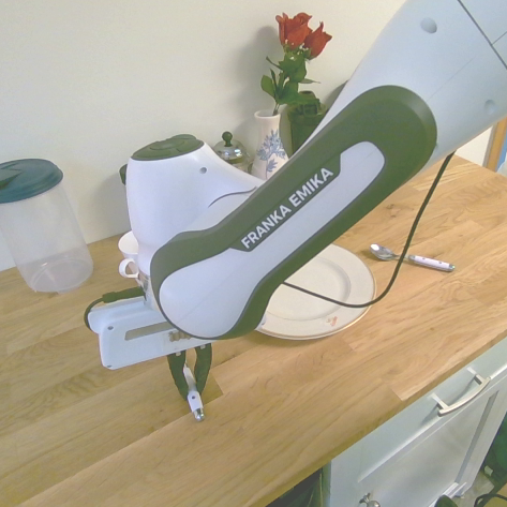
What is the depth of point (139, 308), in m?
0.466
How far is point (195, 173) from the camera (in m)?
0.386
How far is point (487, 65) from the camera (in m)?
0.254
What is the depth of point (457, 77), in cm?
25.7
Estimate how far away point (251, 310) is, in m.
0.320
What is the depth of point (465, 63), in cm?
25.4
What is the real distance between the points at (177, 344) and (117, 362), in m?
0.067
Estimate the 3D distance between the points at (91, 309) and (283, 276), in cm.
26.1
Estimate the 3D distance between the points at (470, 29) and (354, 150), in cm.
9.6
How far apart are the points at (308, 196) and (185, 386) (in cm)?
39.1
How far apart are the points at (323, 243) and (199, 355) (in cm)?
32.3
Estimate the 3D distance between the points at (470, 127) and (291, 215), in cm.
13.1
